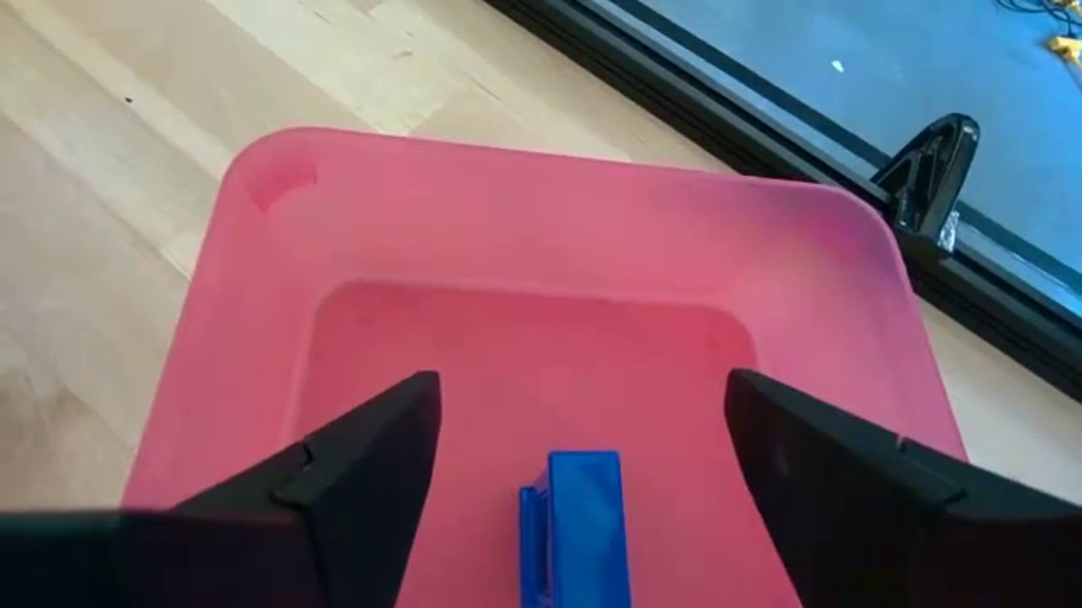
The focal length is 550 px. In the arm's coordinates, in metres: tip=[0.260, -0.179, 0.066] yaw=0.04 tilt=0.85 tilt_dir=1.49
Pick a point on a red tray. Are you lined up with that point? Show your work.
Red tray: pixel (558, 220)
Where the gripper would land if it went straight down: (537, 471)
Offset right in the image ≈ 0.001 m
Offset up in the image ≈ 0.069 m
Image right, in the arm's axes = (cos(yaw), sin(yaw)) = (cos(0.04), sin(0.04)) = (0.999, 0.040)
Image up, in the arm's axes = (-sin(yaw), cos(yaw)) = (-0.040, 0.999)
Move = offset right * image right + offset up * image up = 0.001 * (0.999, 0.040) + 0.069 * (-0.040, 0.999) = (-0.002, 0.069) m
Goal = tip + move = (0.260, -0.179) + (-0.002, 0.069) = (0.258, -0.110) m
Distance to move = sqrt((-0.002)^2 + 0.069^2) = 0.069 m
Lined up (within 0.02 m)? 0.069 >= 0.02, so no
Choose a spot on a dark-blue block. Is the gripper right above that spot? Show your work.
Dark-blue block: pixel (577, 524)
Where the gripper would land if it went straight down: (537, 471)
Offset right in the image ≈ -0.001 m
Offset up in the image ≈ -0.023 m
Image right, in the arm's axes = (cos(yaw), sin(yaw)) = (cos(0.04), sin(0.04)) = (0.999, 0.040)
Image up, in the arm's axes = (-sin(yaw), cos(yaw)) = (-0.040, 0.999)
Move = offset right * image right + offset up * image up = -0.001 * (0.999, 0.040) + (-0.023) * (-0.040, 0.999) = (0.000, -0.023) m
Goal = tip + move = (0.260, -0.179) + (0.000, -0.023) = (0.260, -0.202) m
Distance to move = sqrt(0.000^2 + (-0.023)^2) = 0.023 m
Lined up (within 0.02 m)? 0.023 >= 0.02, so no
